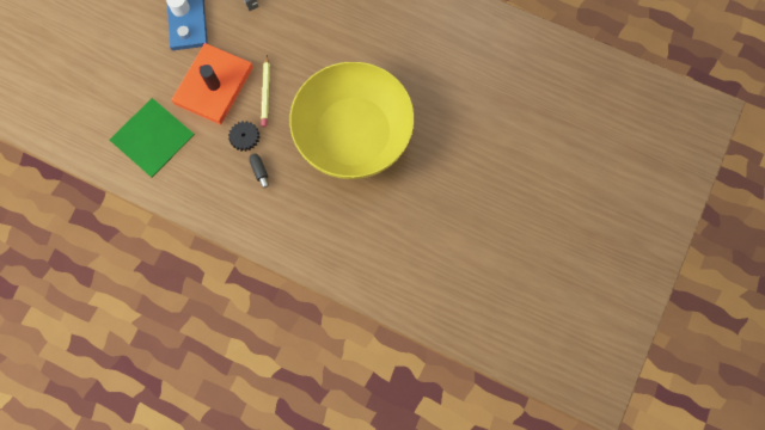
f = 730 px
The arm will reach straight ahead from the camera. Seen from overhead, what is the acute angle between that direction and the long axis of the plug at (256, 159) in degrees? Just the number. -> 20
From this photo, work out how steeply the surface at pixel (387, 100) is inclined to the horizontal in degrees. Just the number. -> 40
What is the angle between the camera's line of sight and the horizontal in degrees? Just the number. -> 75
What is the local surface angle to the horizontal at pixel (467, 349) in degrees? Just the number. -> 0
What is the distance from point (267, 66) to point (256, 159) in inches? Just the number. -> 6
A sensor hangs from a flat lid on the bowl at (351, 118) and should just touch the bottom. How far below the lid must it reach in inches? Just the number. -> 2
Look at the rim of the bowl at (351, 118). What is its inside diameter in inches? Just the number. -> 7
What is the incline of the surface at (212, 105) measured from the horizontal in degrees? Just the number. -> 0
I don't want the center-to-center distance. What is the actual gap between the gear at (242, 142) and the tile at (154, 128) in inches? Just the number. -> 2
